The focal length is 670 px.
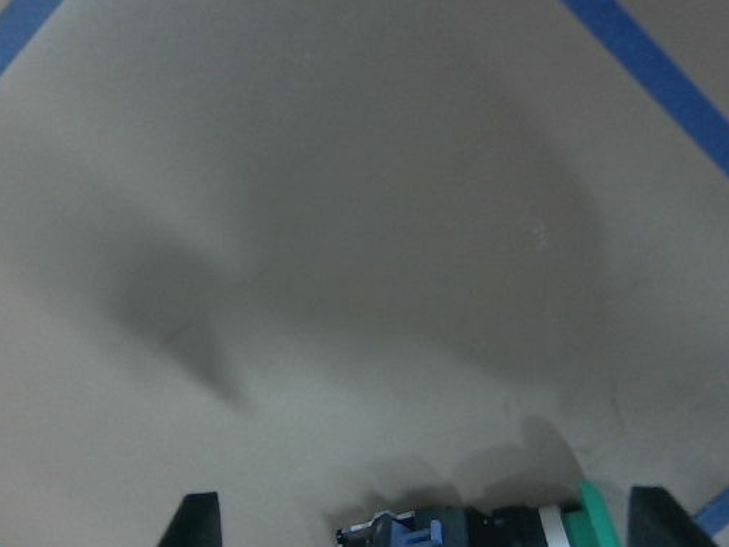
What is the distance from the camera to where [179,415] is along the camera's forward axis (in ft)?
0.653

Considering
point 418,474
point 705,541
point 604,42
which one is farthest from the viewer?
point 418,474

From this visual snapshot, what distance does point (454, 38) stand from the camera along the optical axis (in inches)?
6.85

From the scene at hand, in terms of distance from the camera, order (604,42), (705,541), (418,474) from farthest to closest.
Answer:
1. (418,474)
2. (604,42)
3. (705,541)

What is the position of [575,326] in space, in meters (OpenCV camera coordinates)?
(0.060, 0.015, 0.190)

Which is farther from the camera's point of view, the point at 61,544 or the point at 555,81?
the point at 61,544

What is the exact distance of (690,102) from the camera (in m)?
0.176

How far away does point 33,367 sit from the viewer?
19.7cm

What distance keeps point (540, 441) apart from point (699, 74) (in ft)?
0.362

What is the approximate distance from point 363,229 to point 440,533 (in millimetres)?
86

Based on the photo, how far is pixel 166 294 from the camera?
0.628 feet

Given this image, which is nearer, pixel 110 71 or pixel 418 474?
pixel 110 71

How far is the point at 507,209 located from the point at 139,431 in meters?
0.126

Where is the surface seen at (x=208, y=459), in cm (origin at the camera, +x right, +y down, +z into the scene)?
(-4.7, 5.6, 20.2)

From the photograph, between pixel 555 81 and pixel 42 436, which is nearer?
pixel 555 81

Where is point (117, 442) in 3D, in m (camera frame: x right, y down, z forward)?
(-0.074, 0.051, 0.202)

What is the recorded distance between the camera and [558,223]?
0.602ft

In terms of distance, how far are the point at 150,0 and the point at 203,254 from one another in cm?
6.8

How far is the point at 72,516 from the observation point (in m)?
0.207

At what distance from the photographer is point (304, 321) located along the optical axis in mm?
192

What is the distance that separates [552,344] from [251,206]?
0.307ft

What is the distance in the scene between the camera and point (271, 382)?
7.71 inches
